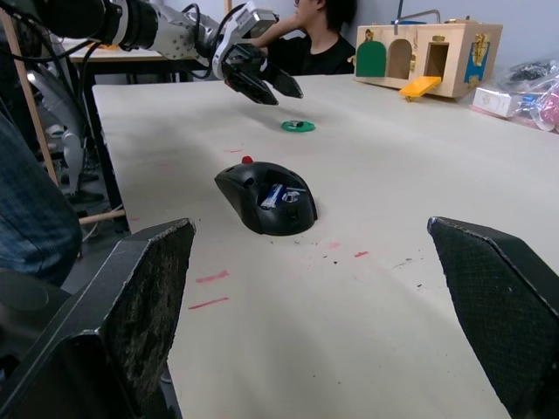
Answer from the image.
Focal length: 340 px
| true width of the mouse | 2 in |
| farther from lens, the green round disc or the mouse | The green round disc |
